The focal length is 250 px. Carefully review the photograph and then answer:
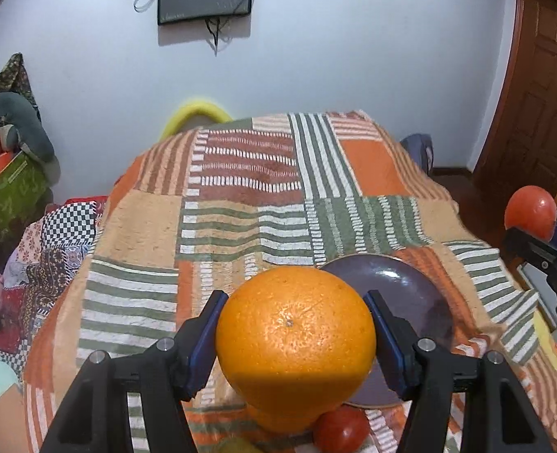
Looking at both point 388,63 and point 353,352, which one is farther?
point 388,63

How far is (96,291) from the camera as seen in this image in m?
0.24

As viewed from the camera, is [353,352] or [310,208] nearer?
[353,352]

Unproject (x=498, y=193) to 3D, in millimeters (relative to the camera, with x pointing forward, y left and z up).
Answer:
(1426, -1750, 279)

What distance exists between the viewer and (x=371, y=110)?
1.25 m

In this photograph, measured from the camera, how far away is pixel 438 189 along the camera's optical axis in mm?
481

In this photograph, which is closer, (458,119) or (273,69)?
(273,69)

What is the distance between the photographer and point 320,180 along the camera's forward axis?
0.45 m

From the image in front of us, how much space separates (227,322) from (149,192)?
0.34 metres

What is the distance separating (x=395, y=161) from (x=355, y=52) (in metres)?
0.90

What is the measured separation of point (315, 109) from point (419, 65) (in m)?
0.72

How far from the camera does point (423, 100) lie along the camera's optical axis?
124.9 centimetres

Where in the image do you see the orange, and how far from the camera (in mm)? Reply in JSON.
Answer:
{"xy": [295, 345], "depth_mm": 76}

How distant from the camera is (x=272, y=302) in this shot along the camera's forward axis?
8.7cm

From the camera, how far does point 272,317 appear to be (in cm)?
8.3

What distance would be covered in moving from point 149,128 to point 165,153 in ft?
2.80

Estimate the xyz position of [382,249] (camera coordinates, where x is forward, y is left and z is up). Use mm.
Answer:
(375, -165, -37)

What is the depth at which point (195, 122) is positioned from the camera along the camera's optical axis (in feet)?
3.52
